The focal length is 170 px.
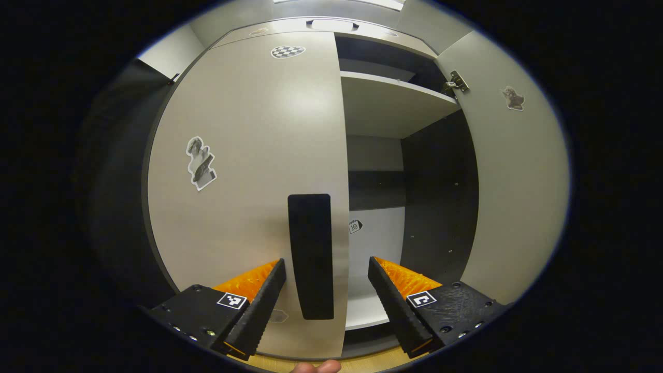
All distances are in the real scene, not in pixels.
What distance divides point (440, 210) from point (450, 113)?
0.220 meters

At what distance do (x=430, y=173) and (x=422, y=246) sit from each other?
205 millimetres

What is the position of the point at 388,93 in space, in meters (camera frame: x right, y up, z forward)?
(0.082, 0.153, 0.187)

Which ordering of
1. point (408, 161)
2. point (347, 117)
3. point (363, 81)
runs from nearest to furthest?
point (363, 81) < point (347, 117) < point (408, 161)

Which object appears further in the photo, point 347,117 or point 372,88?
point 347,117

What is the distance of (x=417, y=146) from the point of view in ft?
1.149

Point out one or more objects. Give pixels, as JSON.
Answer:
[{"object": "handle", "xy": [311, 254]}]

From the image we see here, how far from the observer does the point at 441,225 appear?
28.2 centimetres

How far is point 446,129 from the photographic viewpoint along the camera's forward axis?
0.785 feet

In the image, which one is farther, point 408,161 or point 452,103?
point 408,161

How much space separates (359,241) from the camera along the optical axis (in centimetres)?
42.9

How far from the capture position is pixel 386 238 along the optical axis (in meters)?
0.437

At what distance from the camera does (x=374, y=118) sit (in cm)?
28.2

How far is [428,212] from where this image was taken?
33.3cm

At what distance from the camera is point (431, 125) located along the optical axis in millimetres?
280

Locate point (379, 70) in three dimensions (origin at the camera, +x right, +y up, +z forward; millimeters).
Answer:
(111, 301, 269)

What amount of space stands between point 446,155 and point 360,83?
8.69 inches
